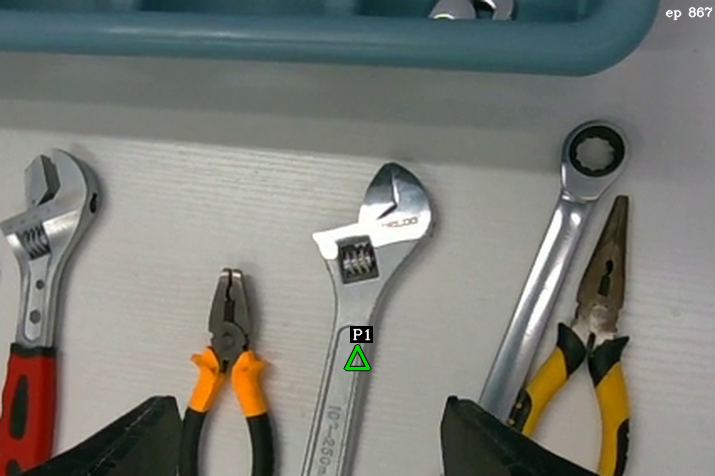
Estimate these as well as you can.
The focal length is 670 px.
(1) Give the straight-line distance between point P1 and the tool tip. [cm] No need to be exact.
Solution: 22 centimeters.
